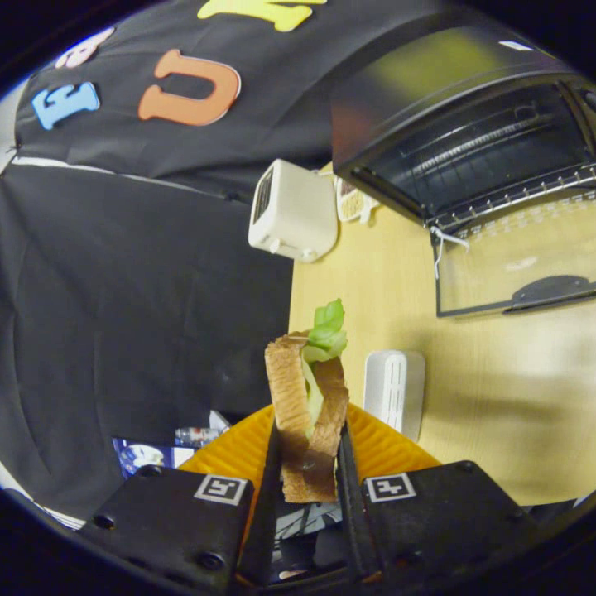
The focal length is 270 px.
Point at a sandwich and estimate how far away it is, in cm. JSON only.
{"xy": [315, 412], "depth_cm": 10.9}
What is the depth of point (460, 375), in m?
0.278
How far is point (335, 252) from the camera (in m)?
0.549
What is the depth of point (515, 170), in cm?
19.3
